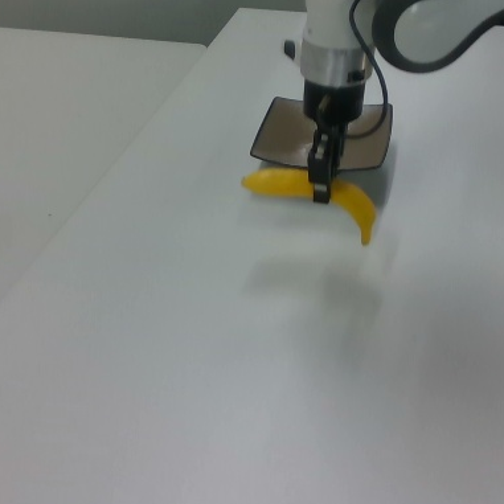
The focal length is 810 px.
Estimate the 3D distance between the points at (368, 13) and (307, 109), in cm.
14.2
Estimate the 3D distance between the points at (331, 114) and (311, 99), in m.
0.030
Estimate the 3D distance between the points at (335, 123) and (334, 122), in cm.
0.3
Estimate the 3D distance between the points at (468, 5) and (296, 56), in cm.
24.5
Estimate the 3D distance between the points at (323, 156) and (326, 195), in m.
0.090
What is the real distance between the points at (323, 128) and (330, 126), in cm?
0.9
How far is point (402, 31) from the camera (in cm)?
82.1
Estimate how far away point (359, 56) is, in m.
0.942
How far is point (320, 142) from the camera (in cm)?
100.7
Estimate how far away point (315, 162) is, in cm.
100.3
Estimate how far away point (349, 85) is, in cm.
99.4
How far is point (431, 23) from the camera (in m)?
0.810
